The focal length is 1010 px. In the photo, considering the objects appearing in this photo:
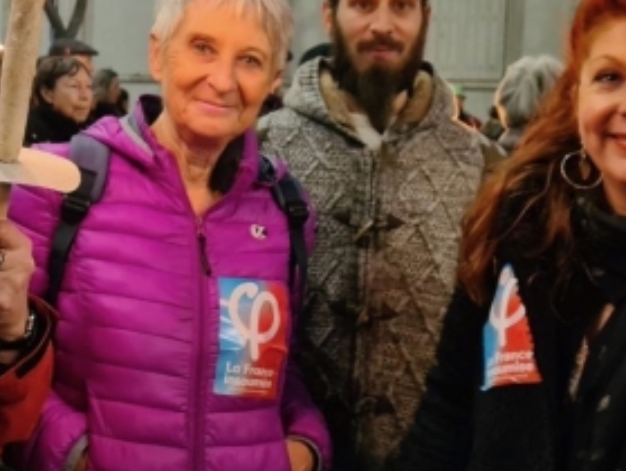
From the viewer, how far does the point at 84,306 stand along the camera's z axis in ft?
6.91

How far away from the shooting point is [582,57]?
193 centimetres

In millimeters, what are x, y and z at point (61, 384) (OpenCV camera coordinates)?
(-541, 320, 2168)

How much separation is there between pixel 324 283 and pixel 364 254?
131 millimetres

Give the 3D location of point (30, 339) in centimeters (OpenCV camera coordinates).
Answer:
(-48, 18, 170)

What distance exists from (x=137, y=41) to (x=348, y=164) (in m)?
12.1

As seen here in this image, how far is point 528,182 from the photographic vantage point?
6.69ft

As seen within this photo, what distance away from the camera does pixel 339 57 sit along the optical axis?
2.79 meters

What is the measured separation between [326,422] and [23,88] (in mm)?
1664

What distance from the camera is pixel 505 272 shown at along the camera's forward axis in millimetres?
1995

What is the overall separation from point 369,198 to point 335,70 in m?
0.39

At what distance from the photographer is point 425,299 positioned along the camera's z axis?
8.80 feet

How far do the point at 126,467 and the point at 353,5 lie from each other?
139 cm

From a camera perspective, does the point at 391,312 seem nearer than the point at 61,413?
No

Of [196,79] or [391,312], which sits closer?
[196,79]

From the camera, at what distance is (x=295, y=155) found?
2783mm

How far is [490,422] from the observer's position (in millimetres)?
1921

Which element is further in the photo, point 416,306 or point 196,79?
point 416,306

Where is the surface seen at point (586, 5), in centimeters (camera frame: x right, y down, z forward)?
(50, -42, 187)

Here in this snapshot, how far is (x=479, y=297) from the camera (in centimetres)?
205

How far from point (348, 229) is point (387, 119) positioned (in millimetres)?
330
